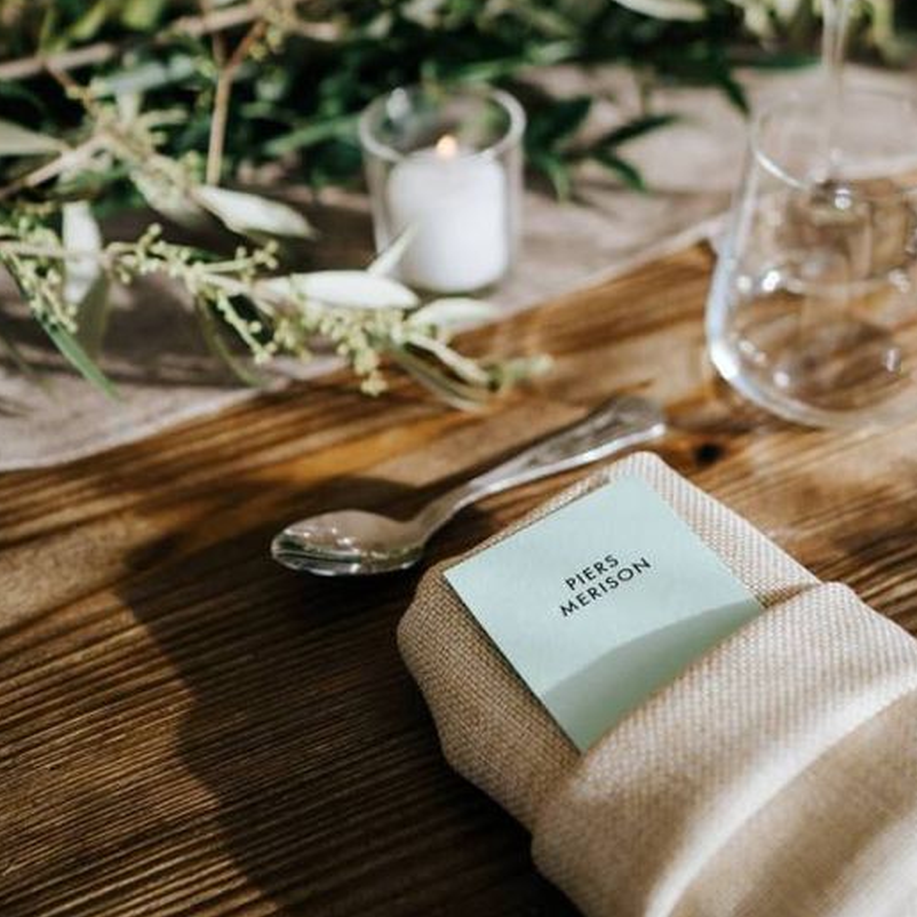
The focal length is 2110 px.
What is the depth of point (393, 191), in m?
0.711
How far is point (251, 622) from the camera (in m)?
0.628
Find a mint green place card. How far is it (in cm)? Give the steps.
Location: (603, 603)
Edge pixels: (482, 624), (738, 582)
Apparent size = sqrt((738 - 482)^2 + (624 - 582)^2) = 259 px
Real size ≈ 6.9 cm
Depth = focal length * real size / apparent size = 2110 * 6.9 / 259 = 56.2 cm
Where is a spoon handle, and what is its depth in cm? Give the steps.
Location: (569, 448)
Edge pixels: (441, 503), (661, 409)
Apparent size = sqrt((661 - 441)^2 + (503 - 409)^2) = 239 px
Real size ≈ 7.6 cm
Depth = focal length * real size / apparent size = 2110 * 7.6 / 239 = 67.1 cm
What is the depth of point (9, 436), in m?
0.682
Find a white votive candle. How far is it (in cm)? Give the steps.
Location: (450, 217)
Edge pixels: (438, 143), (464, 292)
Apparent size = sqrt((464 - 438)^2 + (292 - 143)^2) = 151 px
Real size ≈ 5.1 cm
Depth = focal length * real size / apparent size = 2110 * 5.1 / 151 = 71.3 cm
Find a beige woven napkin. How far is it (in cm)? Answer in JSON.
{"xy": [766, 805], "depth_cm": 52.3}
